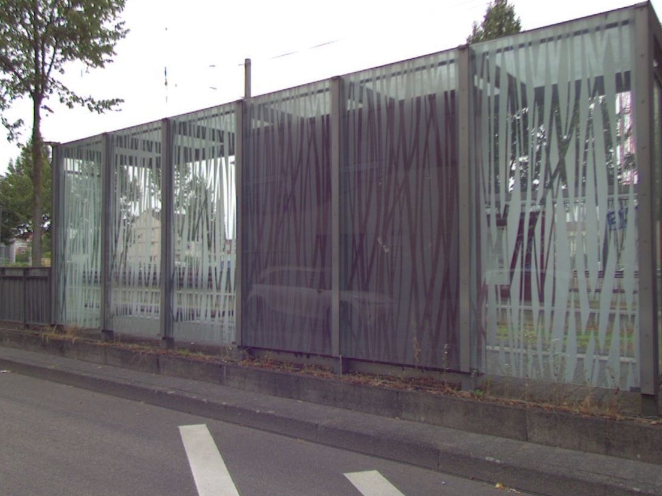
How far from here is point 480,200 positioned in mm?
4864

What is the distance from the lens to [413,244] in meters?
5.26

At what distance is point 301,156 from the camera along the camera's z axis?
19.5 feet

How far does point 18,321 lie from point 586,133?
796 cm

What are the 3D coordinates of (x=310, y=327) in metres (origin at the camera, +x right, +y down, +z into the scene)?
(-0.21, 0.75, 5.78)

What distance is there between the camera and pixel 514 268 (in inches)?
183

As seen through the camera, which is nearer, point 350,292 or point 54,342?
point 350,292

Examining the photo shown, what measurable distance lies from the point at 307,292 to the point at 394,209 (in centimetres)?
119

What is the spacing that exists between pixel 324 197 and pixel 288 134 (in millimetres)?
760

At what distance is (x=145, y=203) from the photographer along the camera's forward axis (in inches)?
279

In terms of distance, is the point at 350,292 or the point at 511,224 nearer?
the point at 511,224

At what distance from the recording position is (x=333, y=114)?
574 cm

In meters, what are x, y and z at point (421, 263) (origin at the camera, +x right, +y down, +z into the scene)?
(0.75, 0.12, 5.27)

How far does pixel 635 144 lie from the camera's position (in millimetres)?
4377

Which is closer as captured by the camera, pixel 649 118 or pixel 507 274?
pixel 649 118

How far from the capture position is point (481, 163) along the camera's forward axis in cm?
490

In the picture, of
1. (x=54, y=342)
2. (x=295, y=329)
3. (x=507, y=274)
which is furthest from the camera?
(x=54, y=342)

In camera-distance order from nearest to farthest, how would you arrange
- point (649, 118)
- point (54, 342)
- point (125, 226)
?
point (649, 118) → point (125, 226) → point (54, 342)

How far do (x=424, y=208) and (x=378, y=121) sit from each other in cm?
90

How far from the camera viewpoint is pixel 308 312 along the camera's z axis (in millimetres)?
5912

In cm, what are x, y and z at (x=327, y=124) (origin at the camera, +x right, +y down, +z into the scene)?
(-4, -115, 576)

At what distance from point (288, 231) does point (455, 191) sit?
5.60ft

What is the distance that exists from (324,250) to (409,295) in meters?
0.98
